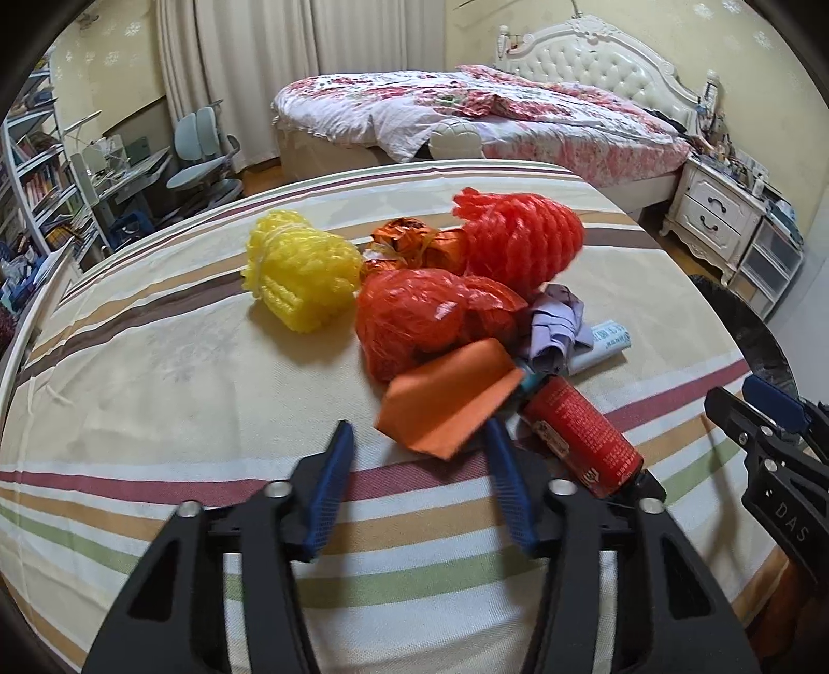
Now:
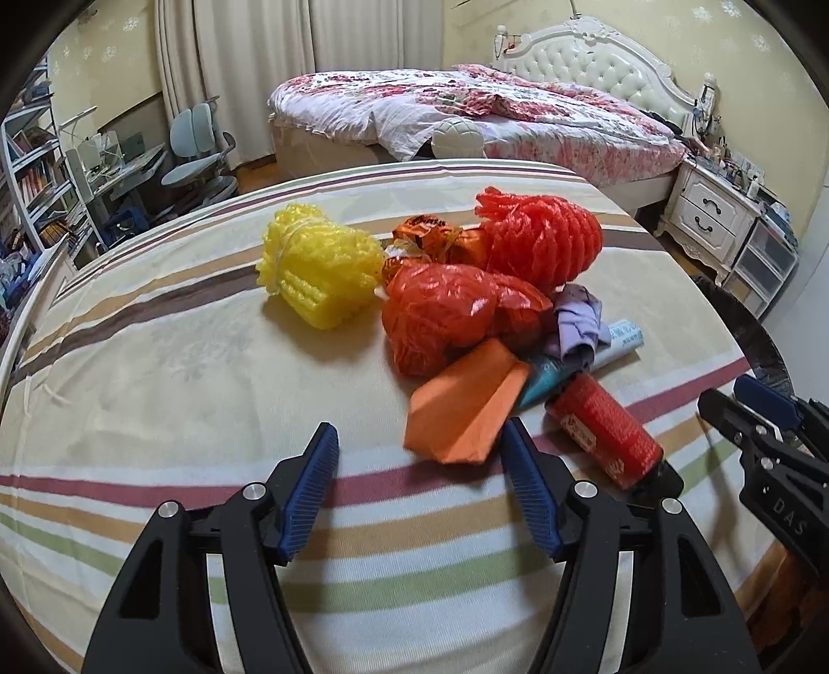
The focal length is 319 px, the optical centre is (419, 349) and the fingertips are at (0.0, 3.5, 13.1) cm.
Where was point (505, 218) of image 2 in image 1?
[480, 218]
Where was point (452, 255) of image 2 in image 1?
[429, 257]
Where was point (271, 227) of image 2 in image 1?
[253, 234]
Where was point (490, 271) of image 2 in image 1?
[466, 273]
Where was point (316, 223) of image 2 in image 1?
[295, 229]
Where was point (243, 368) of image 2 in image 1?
[228, 370]
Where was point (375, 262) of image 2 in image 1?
[351, 266]
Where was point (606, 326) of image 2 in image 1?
[589, 328]
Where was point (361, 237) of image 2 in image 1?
[335, 242]
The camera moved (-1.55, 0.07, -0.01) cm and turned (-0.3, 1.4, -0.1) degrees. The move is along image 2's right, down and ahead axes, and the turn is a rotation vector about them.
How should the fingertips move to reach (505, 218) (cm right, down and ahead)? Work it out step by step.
Same point in image 1: (480, 218)
Lens distortion: too large to triangulate
Depth ≈ 13.6 cm
Right of the camera ≈ 4.0 cm
Down from the camera ≈ -6.1 cm
From the fingertips = (right, down, depth) − fingertips = (4.0, -6.1, 13.6) − (0.0, 3.5, 13.1) = (4.0, -9.6, 0.5) cm
Between the fingers? no
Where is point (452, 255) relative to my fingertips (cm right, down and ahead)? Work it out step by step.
Same point in image 1: (429, 257)
Lens distortion: small
Without the rotation = (429, 257) rotated by (0.3, -1.4, 0.1) degrees = (421, 255)
Shift in x = 421 − 452 = -31 px
Pixels from centre = 421 − 419 = 2 px
Depth = (focal length × move right − pixels from centre × move ahead) ÷ shift = (319 × (-1.55) − 2 × (-0.01)) ÷ (-31) = (-494.45 − (-0.02)) ÷ (-31) = -494.43 ÷ (-31) = 15.9 cm
Right of the camera = (x − centre x) × depth ÷ focal length = (452 − 419) × 15.9 ÷ 319 = 1.6 cm
Down from the camera = (y − centre y) × depth ÷ focal length = (255 − 349) × 15.9 ÷ 319 = -4.7 cm
From the fingertips = (right, down, depth) − fingertips = (1.6, -4.7, 15.9) − (0.0, 3.5, 13.1) = (1.6, -8.2, 2.8) cm
Between the fingers? no
